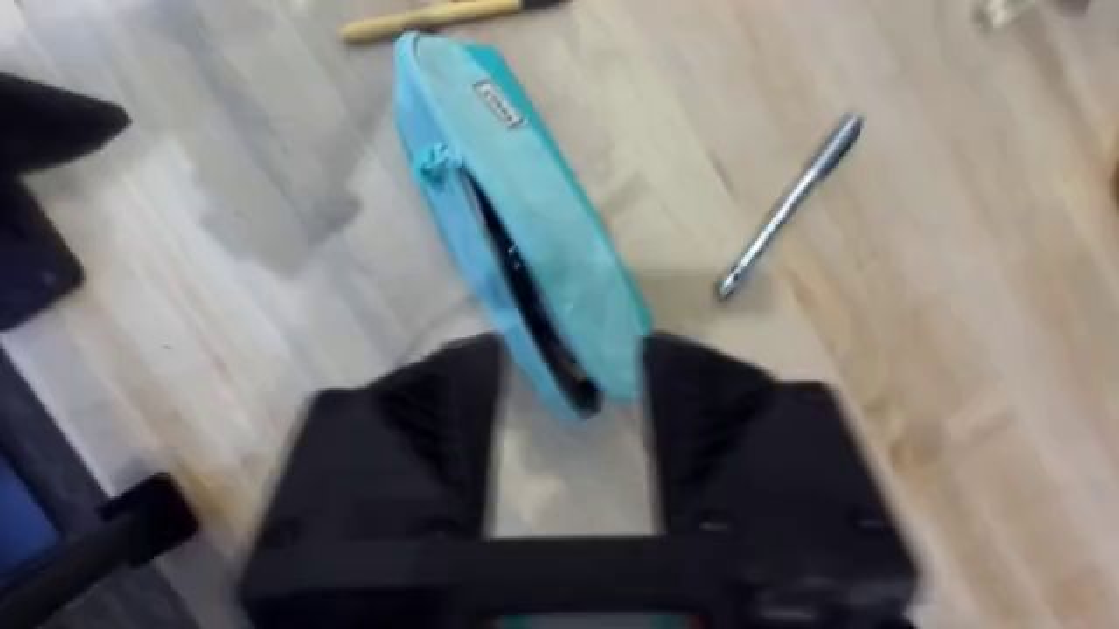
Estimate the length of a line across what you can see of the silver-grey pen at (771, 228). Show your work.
Physical span ≈ 14.6 cm
Endpoints: (718, 297), (860, 115)
Span in the image = √((860 - 718)² + (297 - 115)²) = 231 px
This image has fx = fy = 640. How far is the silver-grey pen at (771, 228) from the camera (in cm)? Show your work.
Distance = focal length × physical span / span in the image = 640 × 14.6 / 231 = 40.5 cm
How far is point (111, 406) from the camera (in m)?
0.413
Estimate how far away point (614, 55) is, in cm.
40.7
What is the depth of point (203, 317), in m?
0.411
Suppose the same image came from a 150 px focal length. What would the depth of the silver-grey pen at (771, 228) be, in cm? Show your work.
Distance = focal length × physical span / span in the image = 150 × 14.6 / 231 = 9.5 cm
